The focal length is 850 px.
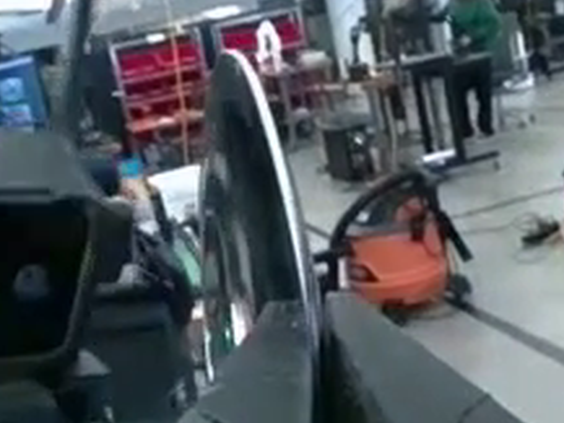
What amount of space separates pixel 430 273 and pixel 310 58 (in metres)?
2.00

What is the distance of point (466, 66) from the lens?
5.57 m

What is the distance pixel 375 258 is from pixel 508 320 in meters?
0.72

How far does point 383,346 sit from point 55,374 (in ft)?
0.38

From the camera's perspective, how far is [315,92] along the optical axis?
5.53 meters

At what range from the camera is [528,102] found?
5698mm

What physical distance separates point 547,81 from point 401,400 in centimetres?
589.5

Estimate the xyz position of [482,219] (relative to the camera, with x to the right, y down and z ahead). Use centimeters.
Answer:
(120.8, 4.7, 527.8)

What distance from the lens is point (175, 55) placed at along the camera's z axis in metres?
5.23

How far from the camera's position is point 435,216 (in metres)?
4.23

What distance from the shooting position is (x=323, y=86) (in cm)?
552.8

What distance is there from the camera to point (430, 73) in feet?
18.34

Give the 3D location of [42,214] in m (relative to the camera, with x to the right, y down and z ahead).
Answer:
(-0.050, 0.001, 0.172)

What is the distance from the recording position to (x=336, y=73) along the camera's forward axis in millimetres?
5529

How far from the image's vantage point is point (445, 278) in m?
4.13

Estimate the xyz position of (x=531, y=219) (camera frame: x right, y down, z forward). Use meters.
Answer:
(1.424, 0.044, 4.998)
